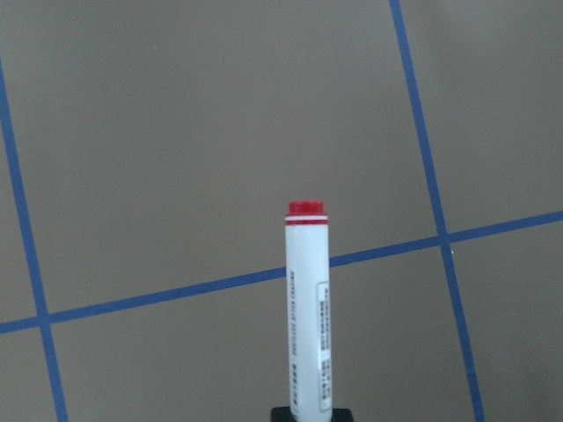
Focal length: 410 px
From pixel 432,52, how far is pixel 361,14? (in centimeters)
8.2 cm
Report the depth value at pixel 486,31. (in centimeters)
42.5 cm
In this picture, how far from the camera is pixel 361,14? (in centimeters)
41.8 cm
